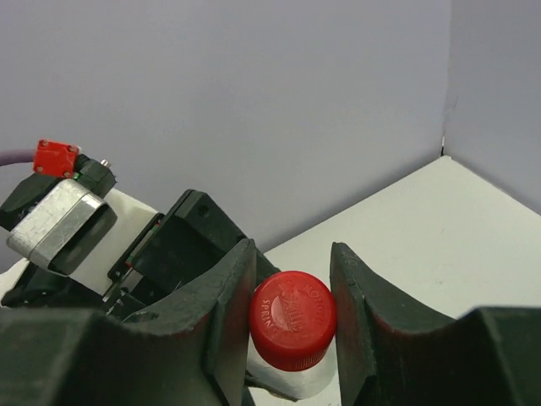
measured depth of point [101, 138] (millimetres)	595
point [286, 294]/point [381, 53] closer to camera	point [286, 294]
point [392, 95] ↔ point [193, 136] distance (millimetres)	434
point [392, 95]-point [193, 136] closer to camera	point [193, 136]
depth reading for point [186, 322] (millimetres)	70
